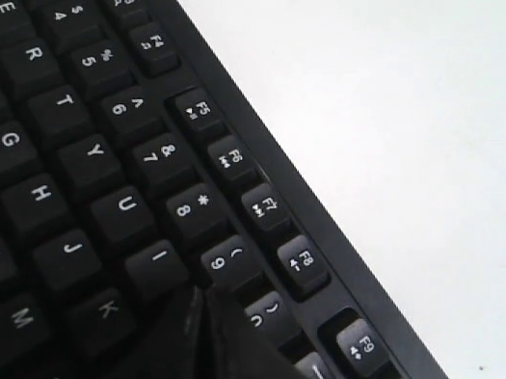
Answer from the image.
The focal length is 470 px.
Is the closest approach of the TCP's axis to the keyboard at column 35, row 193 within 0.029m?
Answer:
no
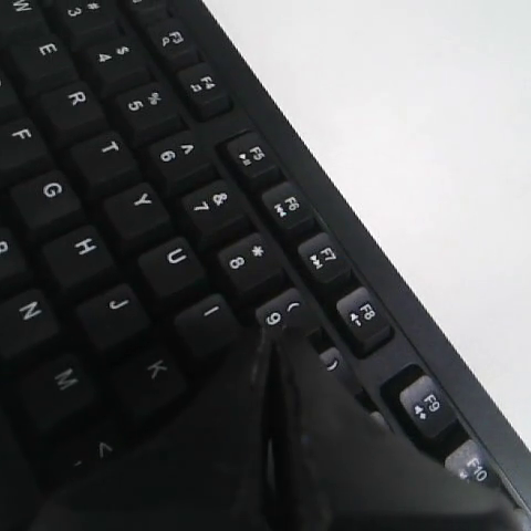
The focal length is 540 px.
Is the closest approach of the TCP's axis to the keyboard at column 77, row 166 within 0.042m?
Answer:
no
